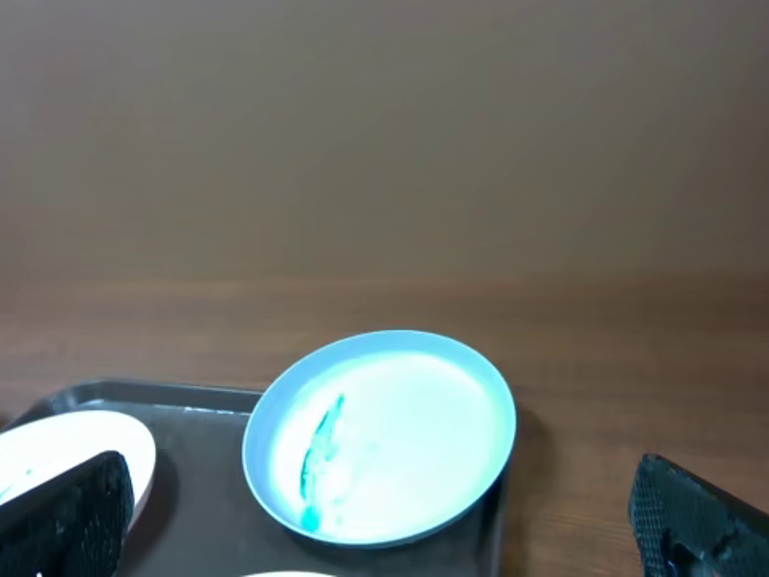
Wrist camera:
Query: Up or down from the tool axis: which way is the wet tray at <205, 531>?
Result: down
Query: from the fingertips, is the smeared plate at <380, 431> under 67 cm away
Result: yes
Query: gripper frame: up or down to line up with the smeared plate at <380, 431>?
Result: down
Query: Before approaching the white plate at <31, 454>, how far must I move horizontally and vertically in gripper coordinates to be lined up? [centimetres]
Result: left 27.0, down 21.0
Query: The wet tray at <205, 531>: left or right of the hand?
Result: left
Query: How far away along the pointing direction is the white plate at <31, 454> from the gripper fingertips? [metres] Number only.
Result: 0.232
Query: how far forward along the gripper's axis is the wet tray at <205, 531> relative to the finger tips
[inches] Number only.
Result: 6.1
